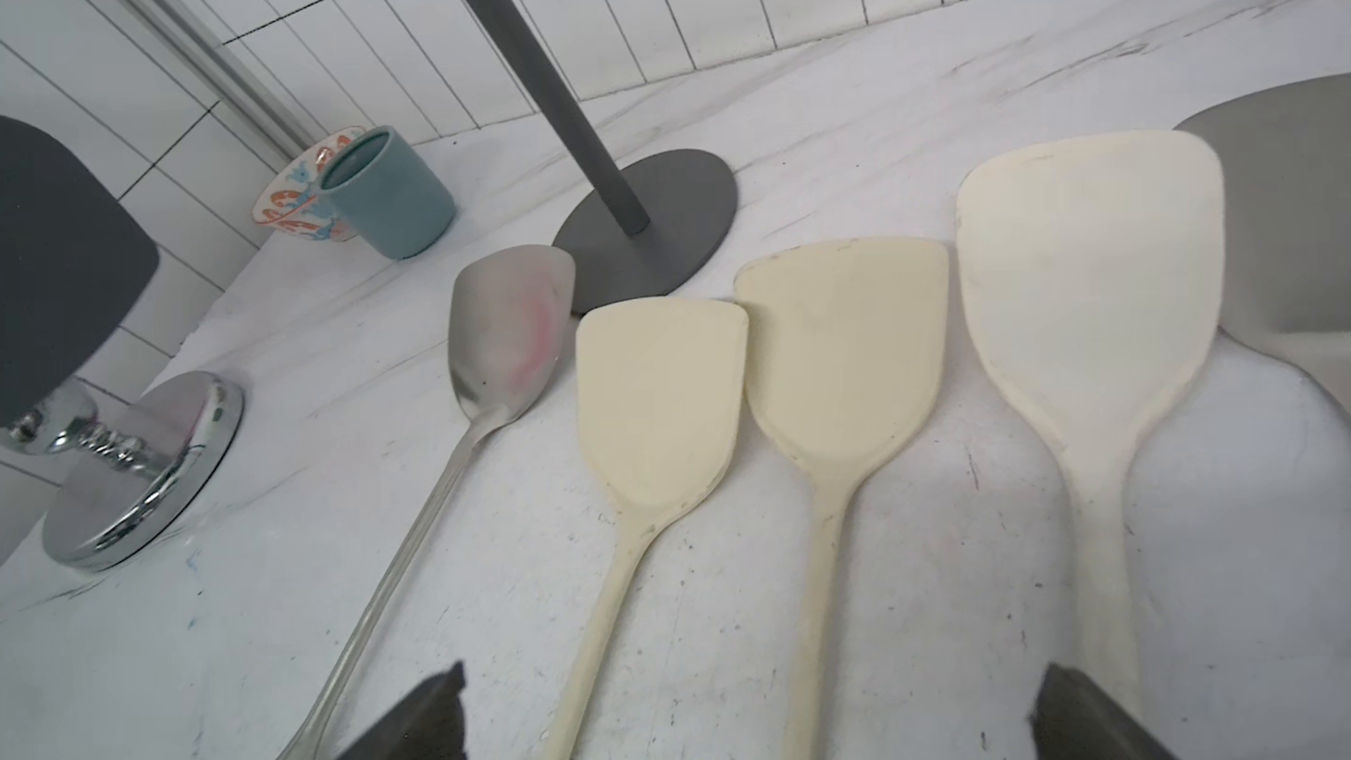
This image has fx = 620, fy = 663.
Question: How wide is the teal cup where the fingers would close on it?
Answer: I'd say 70 mm.

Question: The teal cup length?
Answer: Roughly 102 mm at its longest.

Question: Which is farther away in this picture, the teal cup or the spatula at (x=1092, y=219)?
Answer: The teal cup is the farther one.

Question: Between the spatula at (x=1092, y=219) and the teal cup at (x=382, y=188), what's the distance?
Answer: Around 475 mm, point to point.

